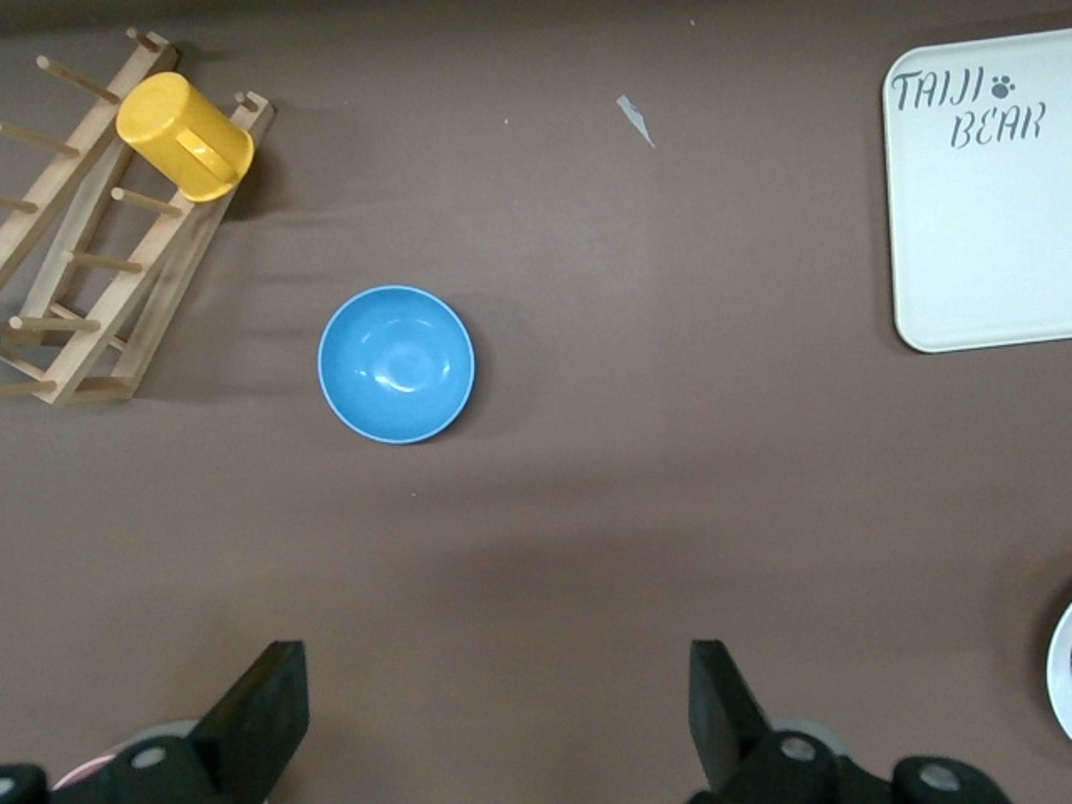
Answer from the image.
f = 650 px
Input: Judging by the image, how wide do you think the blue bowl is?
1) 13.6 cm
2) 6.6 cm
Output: 1) 13.6 cm
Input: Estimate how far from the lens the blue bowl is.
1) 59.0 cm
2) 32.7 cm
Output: 1) 59.0 cm
